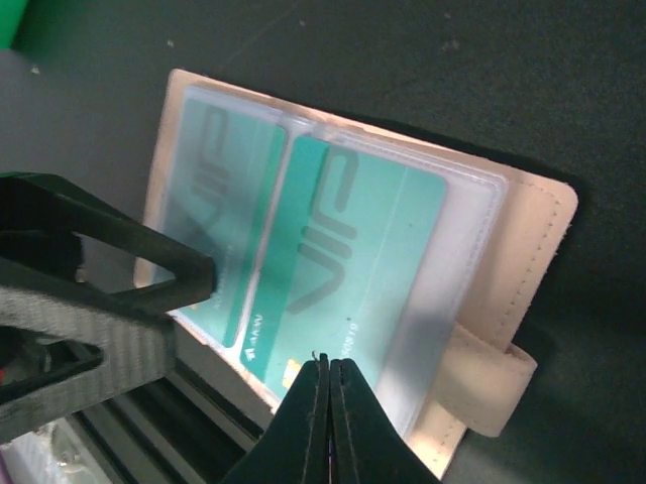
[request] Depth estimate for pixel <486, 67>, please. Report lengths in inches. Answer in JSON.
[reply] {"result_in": 4.0}
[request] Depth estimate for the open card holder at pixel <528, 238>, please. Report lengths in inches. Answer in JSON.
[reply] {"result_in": 3.6}
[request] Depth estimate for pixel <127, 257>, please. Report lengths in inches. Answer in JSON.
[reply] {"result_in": 8.2}
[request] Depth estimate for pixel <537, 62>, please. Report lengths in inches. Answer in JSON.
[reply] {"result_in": 3.7}
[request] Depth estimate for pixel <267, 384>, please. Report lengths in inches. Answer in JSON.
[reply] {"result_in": 5.4}
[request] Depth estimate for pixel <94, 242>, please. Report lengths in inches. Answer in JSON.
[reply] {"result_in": 9.1}
